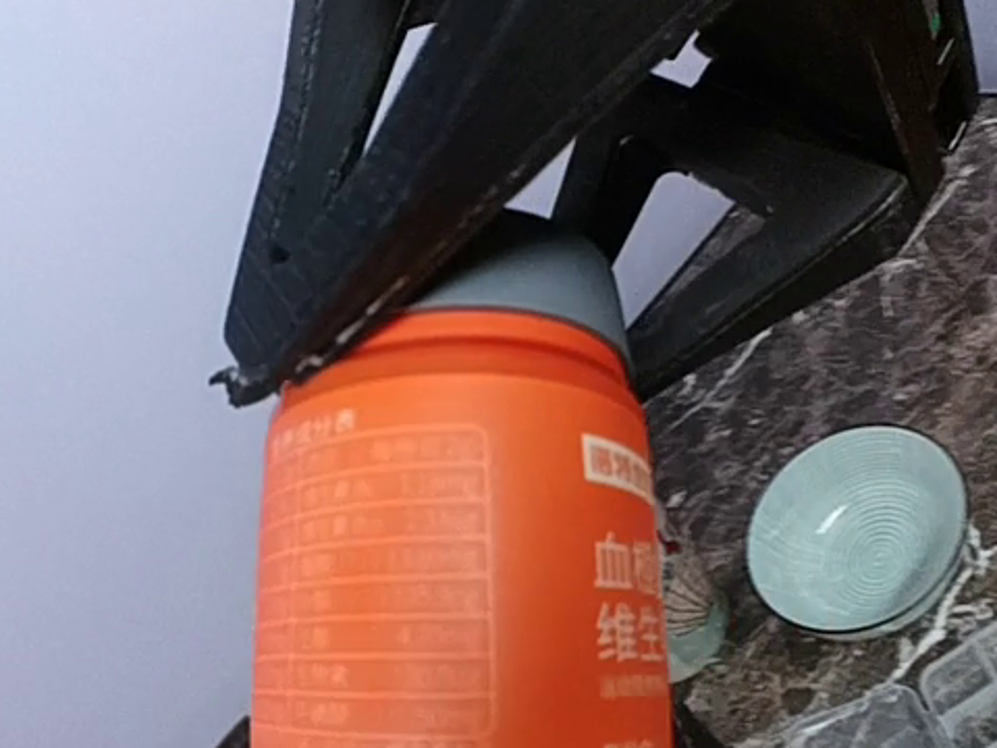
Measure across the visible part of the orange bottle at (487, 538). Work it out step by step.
True span ≈ 4.7 cm
Opposite edges: (260, 538), (653, 538)
Span in the image = 653 − 260 = 393 px
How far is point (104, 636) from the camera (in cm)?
54.0
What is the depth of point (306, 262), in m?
0.077
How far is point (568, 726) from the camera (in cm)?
6.5
